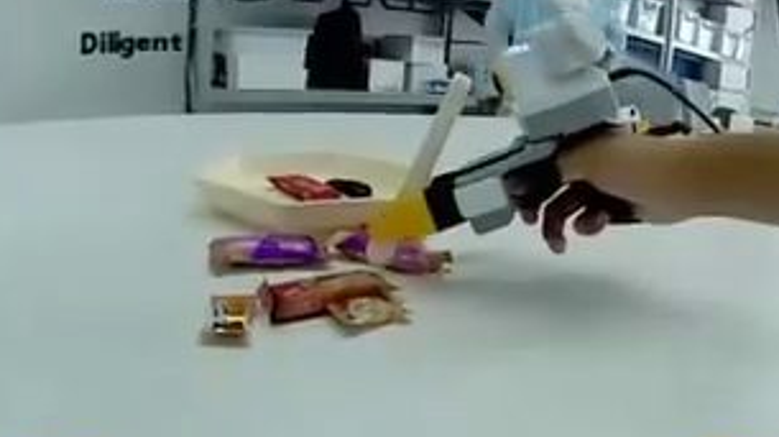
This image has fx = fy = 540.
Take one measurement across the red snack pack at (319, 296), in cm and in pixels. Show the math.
True size ≈ 8.3 cm
Edge pixels: (261, 305), (393, 286)
Size in pixels = √((393 - 261)² + (305 - 286)²) = 133 px
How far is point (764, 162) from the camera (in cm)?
28.1
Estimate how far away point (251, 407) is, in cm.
22.6
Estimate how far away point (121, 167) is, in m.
0.623
